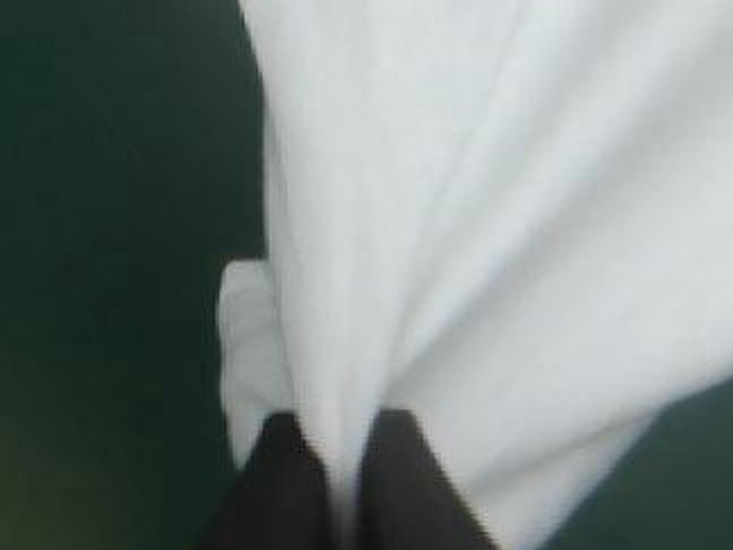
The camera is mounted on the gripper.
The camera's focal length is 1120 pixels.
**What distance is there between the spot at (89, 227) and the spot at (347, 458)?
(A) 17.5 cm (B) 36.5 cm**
(A) 17.5 cm

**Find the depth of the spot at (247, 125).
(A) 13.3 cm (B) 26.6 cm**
(B) 26.6 cm

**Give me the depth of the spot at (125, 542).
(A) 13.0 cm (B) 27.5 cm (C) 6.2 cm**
(B) 27.5 cm

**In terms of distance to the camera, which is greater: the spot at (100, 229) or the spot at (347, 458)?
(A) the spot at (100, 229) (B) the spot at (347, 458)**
(A) the spot at (100, 229)

